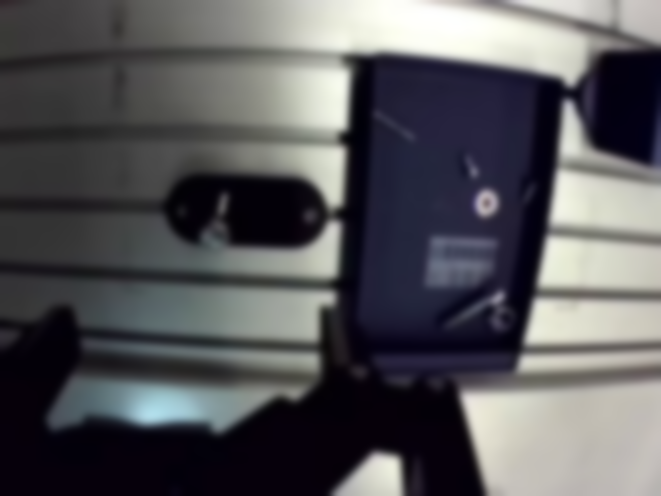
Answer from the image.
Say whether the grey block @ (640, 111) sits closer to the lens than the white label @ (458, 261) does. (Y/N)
Y
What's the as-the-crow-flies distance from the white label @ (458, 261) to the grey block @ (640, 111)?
roughly 16.5 cm
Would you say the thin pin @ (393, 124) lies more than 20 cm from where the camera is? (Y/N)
Y
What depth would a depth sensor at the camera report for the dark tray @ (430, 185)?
roughly 32.6 cm
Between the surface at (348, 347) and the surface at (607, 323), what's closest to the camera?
the surface at (348, 347)
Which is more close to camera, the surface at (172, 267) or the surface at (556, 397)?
the surface at (172, 267)
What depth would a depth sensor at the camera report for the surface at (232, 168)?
roughly 31.9 cm
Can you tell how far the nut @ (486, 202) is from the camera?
roughly 33.2 cm
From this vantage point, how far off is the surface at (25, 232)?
roughly 31.8 cm
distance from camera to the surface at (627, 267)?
roughly 36.6 cm
